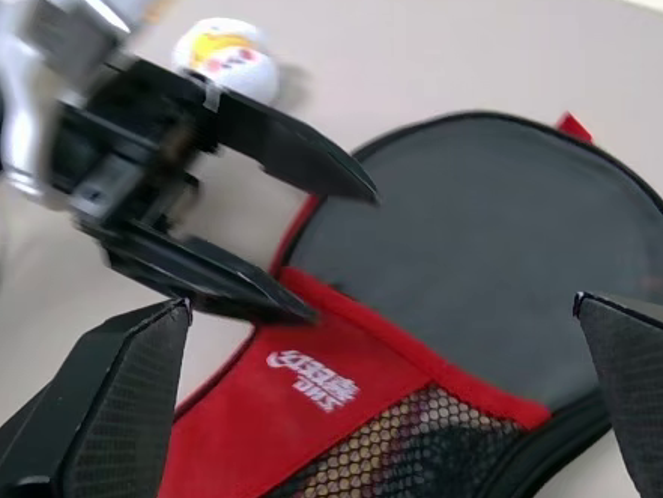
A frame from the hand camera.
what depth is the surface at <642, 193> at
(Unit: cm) I'd say 29.2 centimetres.
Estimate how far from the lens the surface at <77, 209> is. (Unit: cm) 19.3 centimetres.
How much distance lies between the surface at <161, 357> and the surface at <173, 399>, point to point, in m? Estimated: 0.010 metres.
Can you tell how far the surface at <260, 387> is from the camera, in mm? I'd say 232 millimetres.
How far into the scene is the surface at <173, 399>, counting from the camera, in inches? About 3.8 inches.
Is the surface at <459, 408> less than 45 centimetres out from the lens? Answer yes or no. Yes
